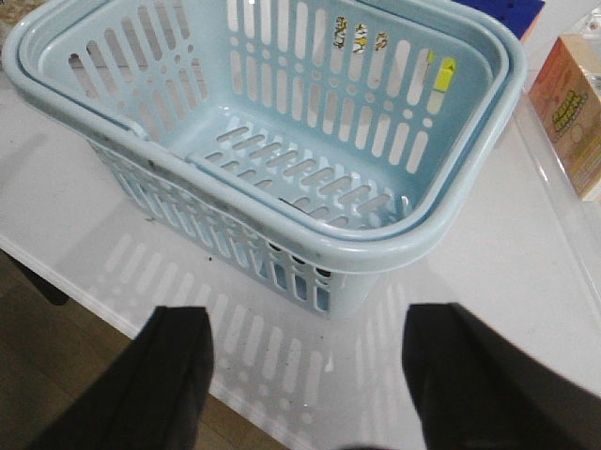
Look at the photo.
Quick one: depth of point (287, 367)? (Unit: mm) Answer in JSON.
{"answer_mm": 379}

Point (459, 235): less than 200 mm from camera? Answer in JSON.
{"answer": false}

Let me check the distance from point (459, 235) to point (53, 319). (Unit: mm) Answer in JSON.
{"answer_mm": 1231}

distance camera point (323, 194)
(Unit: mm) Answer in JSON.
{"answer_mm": 465}

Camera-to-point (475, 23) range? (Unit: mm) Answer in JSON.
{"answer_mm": 327}

